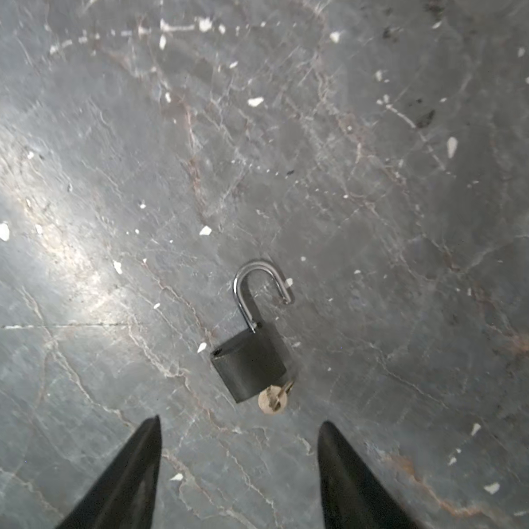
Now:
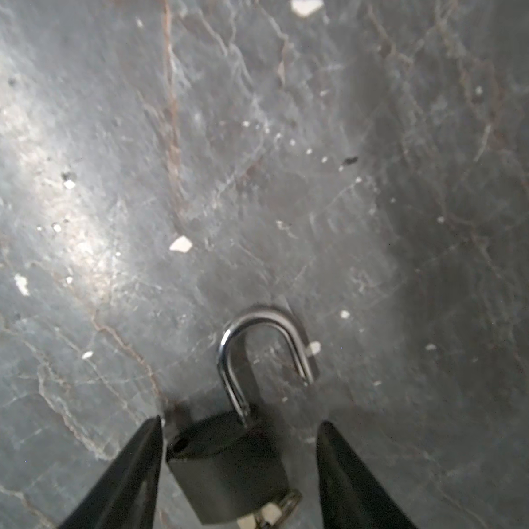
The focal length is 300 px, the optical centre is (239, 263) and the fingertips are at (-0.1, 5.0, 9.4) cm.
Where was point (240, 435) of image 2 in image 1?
[252, 338]
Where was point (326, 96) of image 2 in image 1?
[272, 142]
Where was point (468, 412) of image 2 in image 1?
[389, 311]
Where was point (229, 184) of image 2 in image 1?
[228, 194]
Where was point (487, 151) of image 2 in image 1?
[361, 157]
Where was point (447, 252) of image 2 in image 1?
[353, 214]
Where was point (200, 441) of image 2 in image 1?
[228, 346]
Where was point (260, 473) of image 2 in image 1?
[267, 362]
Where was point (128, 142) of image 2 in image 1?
[173, 179]
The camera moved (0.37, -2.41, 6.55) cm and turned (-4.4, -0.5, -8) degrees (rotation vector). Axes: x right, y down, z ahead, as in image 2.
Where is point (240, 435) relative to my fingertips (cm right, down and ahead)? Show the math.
In image 1: (252, 338)
Lens distortion: small
With the camera's turn undone = (252, 338) rotated by (4.4, 0.5, 8) degrees = (246, 315)
Disparity in y = 315 - 435 = -120 px
Pixels from centre = 315 - 263 = 52 px
Depth = (focal length · move down - pixels from centre · move ahead) / disparity = (300 · (-2.41) - 52 · 6.55) / (-120) = (-723 - 340.6) / (-120) = -1063.6 / (-120) = 8.9 cm
Right of the camera ≈ 0.0 cm
Down from the camera ≈ 4.8 cm
From the fingertips = (right, down, depth) - fingertips = (0.0, 4.8, 8.9) - (-0.1, 5.0, 9.4) = (0.1, -0.2, -0.5) cm
Would the fingertips close on that exact spot? yes
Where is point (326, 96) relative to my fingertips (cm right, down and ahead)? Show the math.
In image 1: (272, 142)
Lens distortion: small, but non-square pixels can throw off triangulation
Estimated depth ≈ 7.5 cm
Right of the camera ≈ 2.2 cm
Down from the camera ≈ -3.9 cm
From the fingertips = (right, down, depth) - fingertips = (2.2, -3.9, 7.5) - (-0.1, 5.0, 9.4) = (2.3, -8.9, -1.9) cm
Would the fingertips close on that exact spot? no
